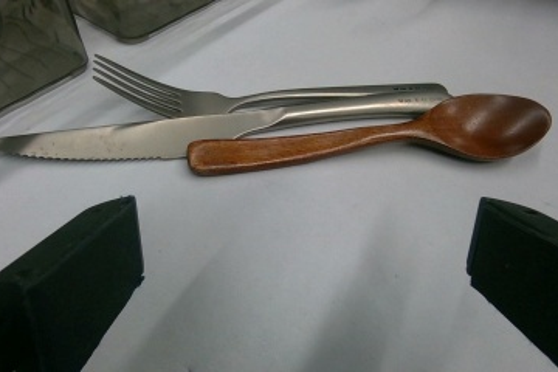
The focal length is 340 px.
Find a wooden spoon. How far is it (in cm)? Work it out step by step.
Location: (482, 127)
Edges: (192, 142), (549, 124)
Apparent size = √((549 − 192)² + (142 − 124)²) = 357 px
Actual size ≈ 17.8 cm
Depth = focal length × actual size / apparent size = 340 × 17.8 / 357 = 17.0 cm
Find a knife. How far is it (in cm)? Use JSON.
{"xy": [152, 140], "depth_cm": 14.9}
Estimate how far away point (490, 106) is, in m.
0.173
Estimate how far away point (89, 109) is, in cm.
16.1
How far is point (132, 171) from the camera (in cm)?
14.3
